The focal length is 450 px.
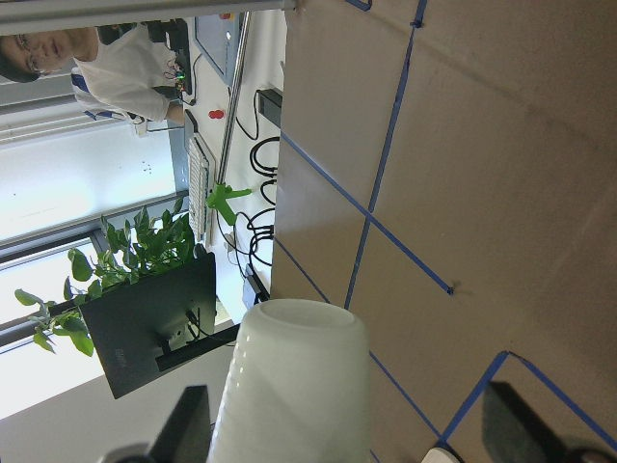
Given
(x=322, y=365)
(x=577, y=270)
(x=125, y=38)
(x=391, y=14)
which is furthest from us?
(x=125, y=38)

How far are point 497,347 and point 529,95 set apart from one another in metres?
0.28

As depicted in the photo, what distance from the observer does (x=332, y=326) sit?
0.19 m

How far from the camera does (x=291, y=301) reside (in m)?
0.22

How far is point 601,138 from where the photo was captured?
340mm

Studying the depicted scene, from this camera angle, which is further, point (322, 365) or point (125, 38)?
point (125, 38)

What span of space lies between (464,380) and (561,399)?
0.13 m

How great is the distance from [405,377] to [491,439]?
0.56 metres

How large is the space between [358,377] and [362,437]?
0.087 ft

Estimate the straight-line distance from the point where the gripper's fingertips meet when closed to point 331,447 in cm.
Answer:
3.2

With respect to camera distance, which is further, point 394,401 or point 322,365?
point 394,401

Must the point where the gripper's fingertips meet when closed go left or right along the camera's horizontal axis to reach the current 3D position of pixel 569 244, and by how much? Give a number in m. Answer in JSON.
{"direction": "right", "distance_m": 0.212}

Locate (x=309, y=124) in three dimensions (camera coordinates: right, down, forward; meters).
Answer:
(-0.006, -0.156, 0.671)

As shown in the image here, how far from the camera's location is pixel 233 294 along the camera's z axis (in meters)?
1.50

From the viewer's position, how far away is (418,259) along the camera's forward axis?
1.850 feet

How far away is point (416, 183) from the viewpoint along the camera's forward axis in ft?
1.71

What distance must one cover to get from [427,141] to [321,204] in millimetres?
264

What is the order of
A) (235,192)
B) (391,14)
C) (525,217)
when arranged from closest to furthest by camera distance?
(525,217) < (391,14) < (235,192)

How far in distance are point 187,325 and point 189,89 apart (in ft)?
2.14

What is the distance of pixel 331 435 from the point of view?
0.580ft

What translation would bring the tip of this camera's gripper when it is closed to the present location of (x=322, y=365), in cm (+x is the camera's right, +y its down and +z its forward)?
(-0.7, -0.6, 1.7)

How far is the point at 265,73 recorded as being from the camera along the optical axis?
865 mm

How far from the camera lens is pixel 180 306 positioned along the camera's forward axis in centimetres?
113.5

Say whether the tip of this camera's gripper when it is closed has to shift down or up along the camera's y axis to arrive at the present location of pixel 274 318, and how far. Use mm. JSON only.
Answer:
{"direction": "up", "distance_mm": 21}

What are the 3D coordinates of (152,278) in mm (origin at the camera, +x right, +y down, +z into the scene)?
(-365, 112, 1010)

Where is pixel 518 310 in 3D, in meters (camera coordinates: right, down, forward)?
(0.210, 0.084, 0.458)

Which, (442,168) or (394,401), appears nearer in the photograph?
(442,168)
